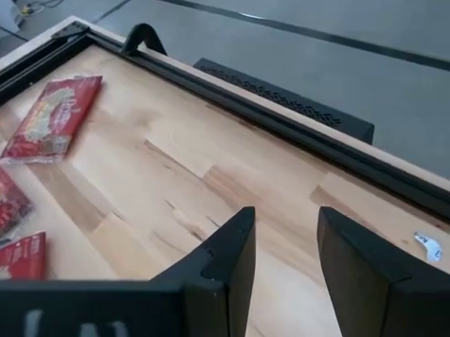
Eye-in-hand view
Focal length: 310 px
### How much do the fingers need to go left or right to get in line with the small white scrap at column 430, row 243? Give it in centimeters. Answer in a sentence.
Measured sideways from the fingers, the position of the small white scrap at column 430, row 243 is 14 cm to the right.

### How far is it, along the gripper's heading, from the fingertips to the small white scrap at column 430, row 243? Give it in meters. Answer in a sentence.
The forward distance from the fingertips along the gripper's axis to the small white scrap at column 430, row 243 is 0.13 m.

